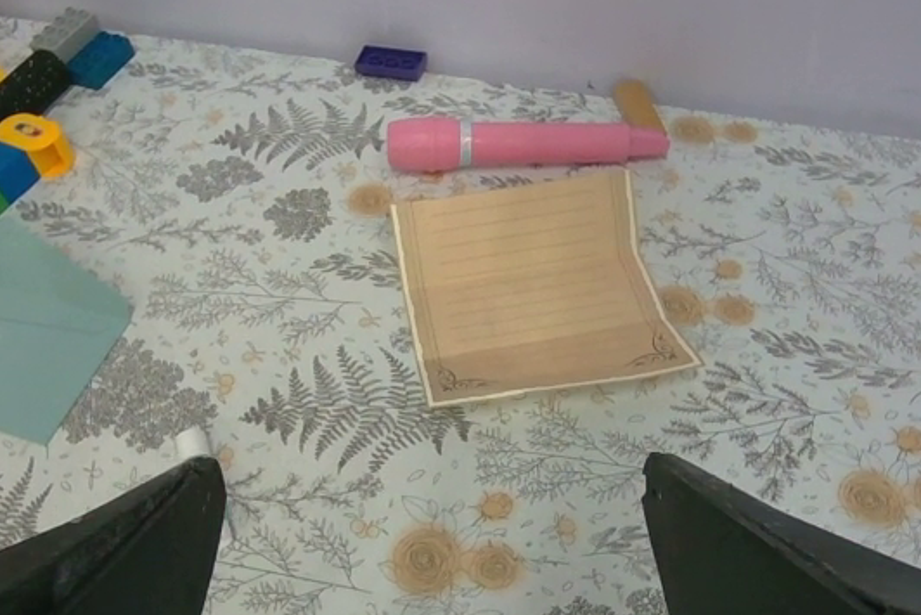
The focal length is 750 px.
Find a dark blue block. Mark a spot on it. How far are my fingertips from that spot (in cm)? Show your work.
Where the fingertips would meet: pixel (432, 471), depth ≈ 14.9 cm
Dark blue block: pixel (390, 63), depth ≈ 70.8 cm
Forward = object depth − fingertip depth = 70.8 − 14.9 = 55.9 cm
Right of the fingertips ≈ -4.3 cm
Down from the fingertips ≈ -31.8 cm
Straight-line distance = √(forward² + right² + down²) = √(55.9² + (-4.3)² + (-31.8)²) = 64.5 cm
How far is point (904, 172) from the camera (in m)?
0.620
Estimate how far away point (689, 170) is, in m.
0.632
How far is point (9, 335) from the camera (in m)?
0.563
